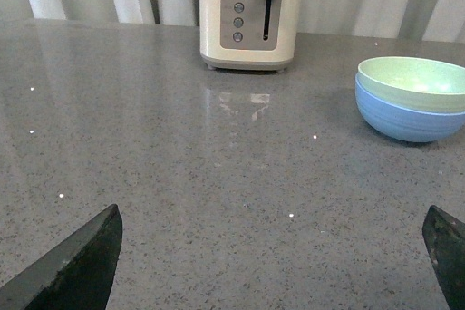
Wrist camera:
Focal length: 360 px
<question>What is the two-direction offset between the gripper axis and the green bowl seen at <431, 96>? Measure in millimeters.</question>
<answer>It's 188 millimeters right and 70 millimeters down.</answer>
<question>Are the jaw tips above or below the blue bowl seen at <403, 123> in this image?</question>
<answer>The jaw tips appear below the blue bowl seen at <403, 123> in the image.</answer>
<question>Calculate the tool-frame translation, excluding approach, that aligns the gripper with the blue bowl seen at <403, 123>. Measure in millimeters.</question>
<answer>It's 171 millimeters right and 105 millimeters down in the gripper's frame.</answer>
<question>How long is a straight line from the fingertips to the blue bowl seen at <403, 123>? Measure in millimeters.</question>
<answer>I estimate 331 millimeters.</answer>
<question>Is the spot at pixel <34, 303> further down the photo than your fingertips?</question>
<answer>Yes.</answer>
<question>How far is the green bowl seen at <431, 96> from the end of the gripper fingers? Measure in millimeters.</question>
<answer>325 millimeters in a straight line.</answer>
